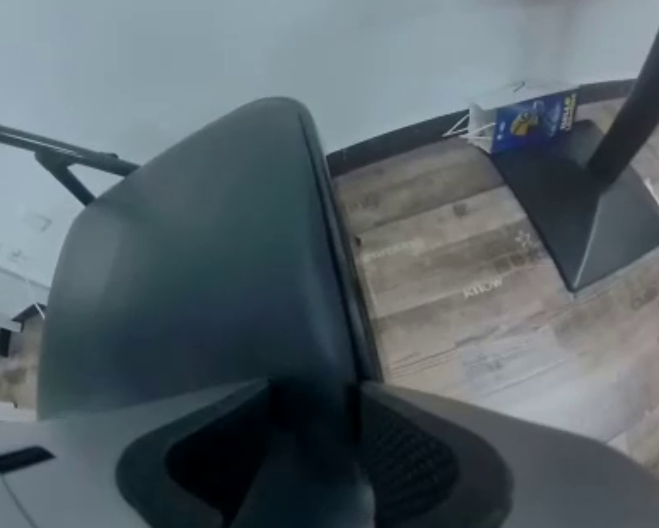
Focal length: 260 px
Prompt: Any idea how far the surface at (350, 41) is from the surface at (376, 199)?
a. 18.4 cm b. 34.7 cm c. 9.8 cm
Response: b

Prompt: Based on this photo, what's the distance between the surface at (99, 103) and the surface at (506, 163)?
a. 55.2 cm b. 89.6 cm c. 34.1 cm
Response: b

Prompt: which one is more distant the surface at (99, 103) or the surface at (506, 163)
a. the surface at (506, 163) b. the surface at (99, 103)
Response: a

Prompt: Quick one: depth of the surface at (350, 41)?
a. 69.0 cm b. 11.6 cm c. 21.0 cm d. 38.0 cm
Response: d

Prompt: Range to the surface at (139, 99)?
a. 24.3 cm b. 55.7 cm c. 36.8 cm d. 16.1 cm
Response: c

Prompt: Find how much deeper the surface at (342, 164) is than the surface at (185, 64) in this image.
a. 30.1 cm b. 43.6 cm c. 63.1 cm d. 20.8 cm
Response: a

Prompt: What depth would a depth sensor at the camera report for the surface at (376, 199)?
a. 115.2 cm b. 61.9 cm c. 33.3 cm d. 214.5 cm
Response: b

